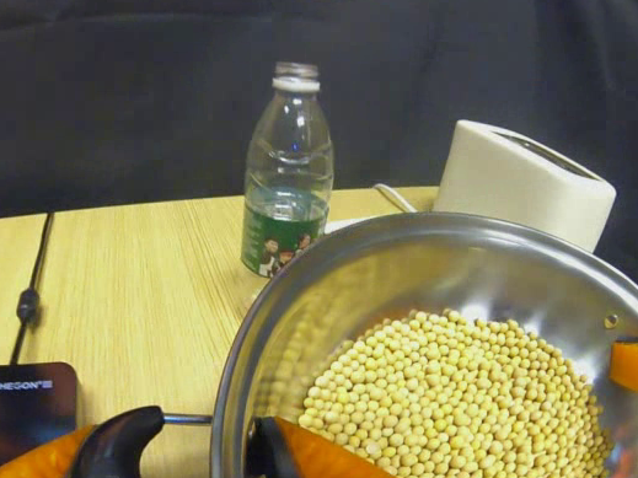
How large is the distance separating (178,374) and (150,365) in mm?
23

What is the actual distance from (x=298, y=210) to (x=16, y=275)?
0.294 m

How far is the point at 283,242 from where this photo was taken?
280 mm

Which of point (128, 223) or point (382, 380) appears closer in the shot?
point (382, 380)

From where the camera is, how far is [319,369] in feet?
0.659

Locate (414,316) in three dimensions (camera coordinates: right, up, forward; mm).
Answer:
(66, -55, 248)

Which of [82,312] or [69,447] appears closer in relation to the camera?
[69,447]

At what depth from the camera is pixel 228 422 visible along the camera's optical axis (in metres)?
0.105

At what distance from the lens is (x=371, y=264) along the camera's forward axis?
0.211 m

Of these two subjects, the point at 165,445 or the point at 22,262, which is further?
the point at 22,262

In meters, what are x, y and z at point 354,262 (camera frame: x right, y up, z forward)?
(0.019, -0.013, 0.200)

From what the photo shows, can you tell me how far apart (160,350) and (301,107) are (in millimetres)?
228

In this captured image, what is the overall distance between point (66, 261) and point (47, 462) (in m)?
0.326

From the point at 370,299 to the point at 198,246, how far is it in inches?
9.77

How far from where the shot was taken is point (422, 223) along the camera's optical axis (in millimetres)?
226

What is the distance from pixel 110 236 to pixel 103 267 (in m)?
0.069

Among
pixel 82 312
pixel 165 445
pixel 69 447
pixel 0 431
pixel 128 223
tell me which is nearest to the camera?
pixel 69 447

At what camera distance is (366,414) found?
0.185 metres

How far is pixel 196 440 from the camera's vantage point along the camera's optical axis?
8.22 inches

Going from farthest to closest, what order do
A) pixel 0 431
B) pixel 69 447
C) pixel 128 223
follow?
pixel 128 223 → pixel 0 431 → pixel 69 447

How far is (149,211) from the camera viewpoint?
462 mm

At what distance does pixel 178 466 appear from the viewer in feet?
0.618

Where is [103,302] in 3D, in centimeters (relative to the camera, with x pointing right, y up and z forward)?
(-18.6, -6.5, 29.9)
